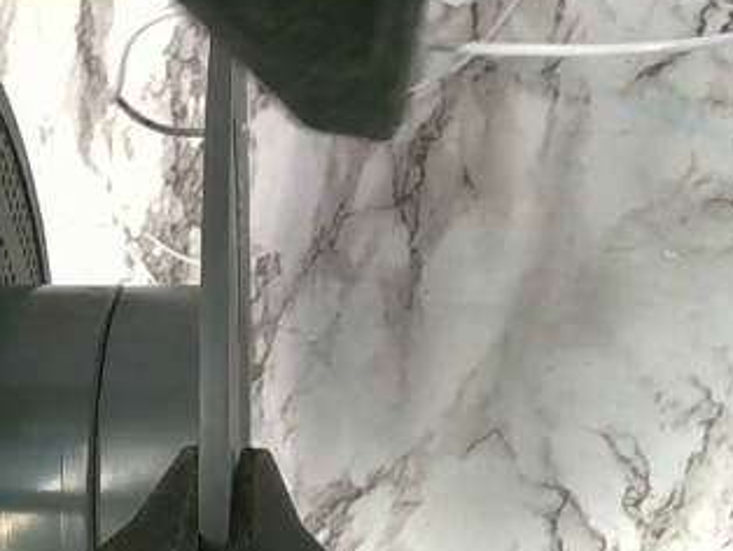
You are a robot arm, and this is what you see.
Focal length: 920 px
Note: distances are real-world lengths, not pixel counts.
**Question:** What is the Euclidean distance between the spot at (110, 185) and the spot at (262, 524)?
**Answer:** Close to 30.1 centimetres.

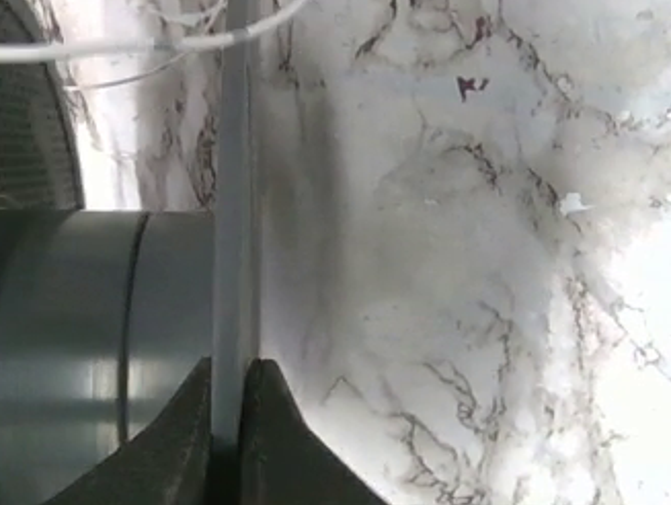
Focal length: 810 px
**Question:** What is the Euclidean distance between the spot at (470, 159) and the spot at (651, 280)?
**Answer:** Close to 6.4 centimetres.

